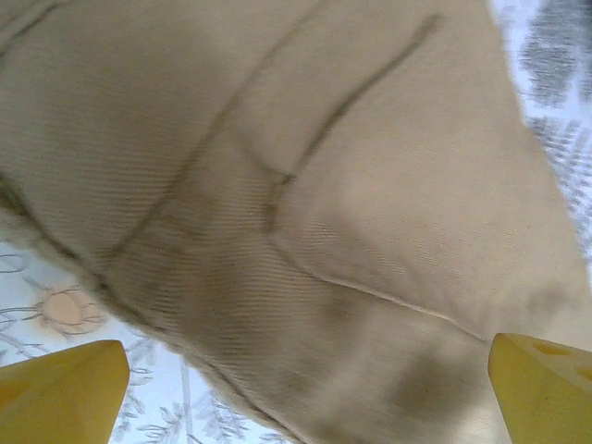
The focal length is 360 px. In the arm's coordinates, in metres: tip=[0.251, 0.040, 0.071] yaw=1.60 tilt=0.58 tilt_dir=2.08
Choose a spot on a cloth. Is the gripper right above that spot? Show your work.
Cloth: at (305, 190)
Spot straight below the gripper: (243, 297)
Error right in the image ≈ 0.032 m
Error up in the image ≈ 0.036 m
Image right, in the arm's axes = (cos(yaw), sin(yaw)) = (cos(1.60), sin(1.60)) = (-0.029, 1.000)
Image up, in the arm's axes = (-sin(yaw), cos(yaw)) = (-1.000, -0.029)
Move = error right × image right + error up × image up = 0.032 × (-0.029, 1.000) + 0.036 × (-1.000, -0.029) = (-0.037, 0.031) m
New position = tip + move = (0.251, 0.040) + (-0.037, 0.031) = (0.214, 0.071) m
Distance to move = √((-0.037)² + 0.031²) = 0.048 m
Lined up (within 0.02 m)? 0.048 ≥ 0.02, so no
